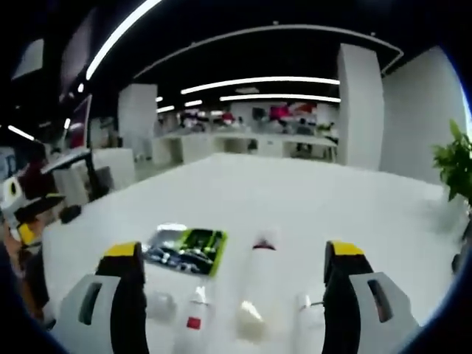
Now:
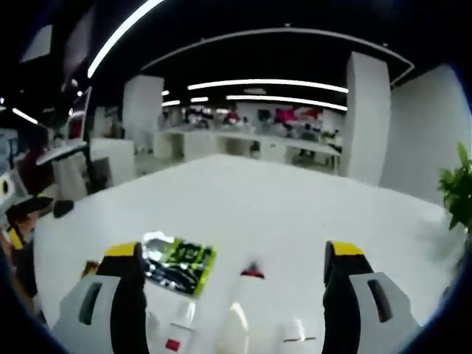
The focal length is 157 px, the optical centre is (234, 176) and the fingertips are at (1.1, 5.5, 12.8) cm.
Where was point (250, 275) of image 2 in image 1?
[261, 247]
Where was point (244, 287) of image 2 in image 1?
[257, 260]
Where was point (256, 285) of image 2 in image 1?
[268, 257]
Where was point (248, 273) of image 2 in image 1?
[259, 246]
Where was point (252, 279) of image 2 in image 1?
[264, 251]
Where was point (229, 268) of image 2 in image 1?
[241, 248]
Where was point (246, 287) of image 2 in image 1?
[259, 260]
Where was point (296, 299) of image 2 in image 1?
[306, 270]
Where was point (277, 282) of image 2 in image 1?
[287, 257]
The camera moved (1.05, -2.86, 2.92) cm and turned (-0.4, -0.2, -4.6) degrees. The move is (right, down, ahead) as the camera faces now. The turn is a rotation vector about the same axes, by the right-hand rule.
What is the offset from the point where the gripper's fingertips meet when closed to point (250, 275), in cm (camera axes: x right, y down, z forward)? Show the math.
Same point in image 1: (261, 247)
Lens distortion: too large to triangulate
Depth ≈ 18.8 cm
Right of the camera ≈ 2.2 cm
Down from the camera ≈ 14.0 cm
Offset = (right, down, depth) − fingertips = (2.2, 14.0, 18.8) − (1.1, 5.5, 12.8) = (1.1, 8.5, 6.0) cm
Between the fingers? no
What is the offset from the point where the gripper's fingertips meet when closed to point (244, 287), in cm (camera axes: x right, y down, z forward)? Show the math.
Same point in image 1: (257, 260)
Lens distortion: too large to triangulate
Depth ≈ 18.2 cm
Right of the camera ≈ 1.4 cm
Down from the camera ≈ 15.8 cm
Offset = (right, down, depth) − fingertips = (1.4, 15.8, 18.2) − (1.1, 5.5, 12.8) = (0.3, 10.3, 5.4) cm
Between the fingers? no
